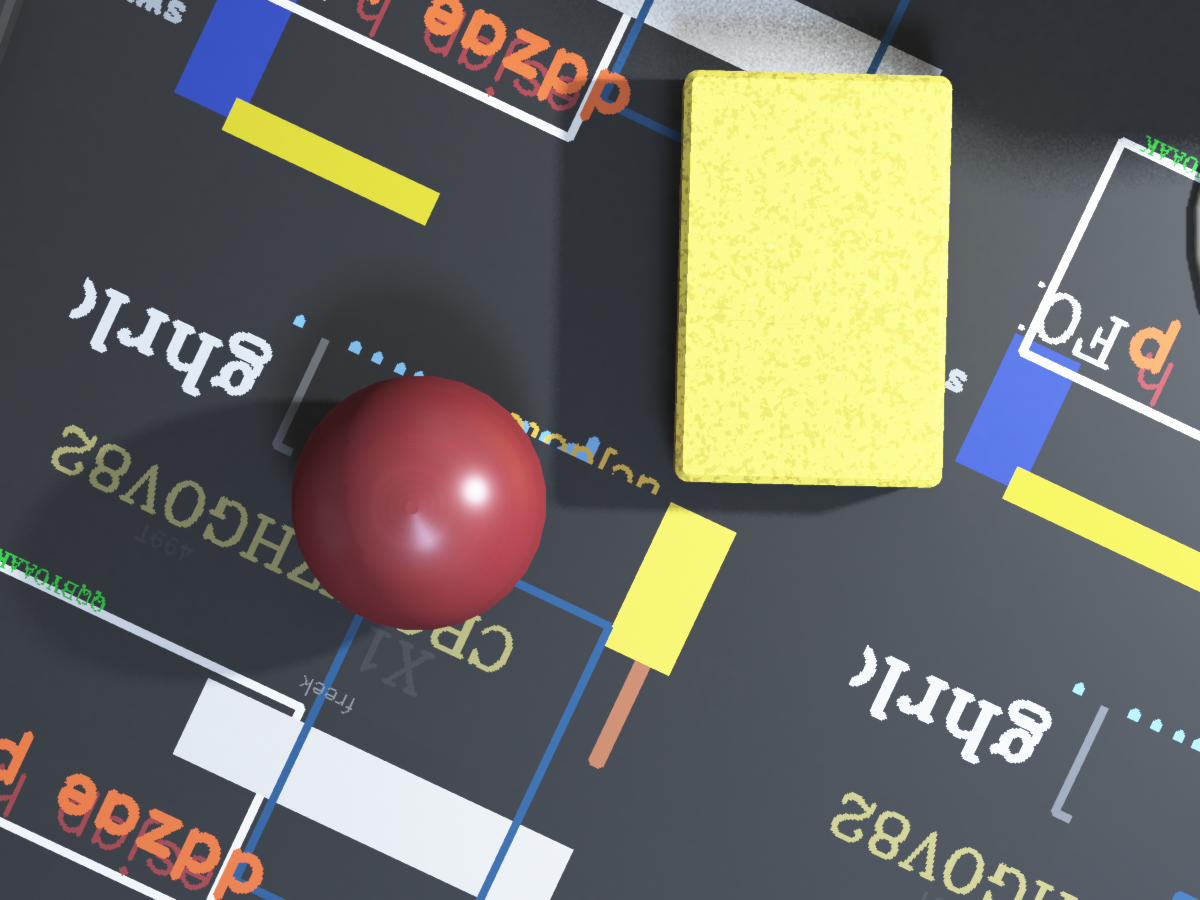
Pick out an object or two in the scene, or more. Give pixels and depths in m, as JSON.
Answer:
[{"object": "ball", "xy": [418, 502], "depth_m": 0.834}]

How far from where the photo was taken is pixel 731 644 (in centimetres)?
90.2

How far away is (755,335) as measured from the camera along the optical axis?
34.26 inches

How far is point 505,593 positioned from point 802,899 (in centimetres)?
12.4

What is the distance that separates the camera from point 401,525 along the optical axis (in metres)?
0.835

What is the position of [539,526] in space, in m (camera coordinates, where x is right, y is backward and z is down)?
(-0.016, -0.860, 0.020)

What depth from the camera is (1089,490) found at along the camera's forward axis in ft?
2.957

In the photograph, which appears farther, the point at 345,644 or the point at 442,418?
the point at 345,644

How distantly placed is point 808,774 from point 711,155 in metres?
0.171

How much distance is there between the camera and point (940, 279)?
0.870 m

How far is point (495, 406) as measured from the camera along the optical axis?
0.860m

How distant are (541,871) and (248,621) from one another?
105mm

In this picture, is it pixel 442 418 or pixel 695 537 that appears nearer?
pixel 442 418

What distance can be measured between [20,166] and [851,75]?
0.226m

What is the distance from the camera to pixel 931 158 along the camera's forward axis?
869 mm

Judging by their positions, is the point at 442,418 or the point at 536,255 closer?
the point at 442,418

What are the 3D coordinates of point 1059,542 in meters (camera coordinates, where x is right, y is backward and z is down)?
(0.125, -0.902, 0.025)

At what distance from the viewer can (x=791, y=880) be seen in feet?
2.965
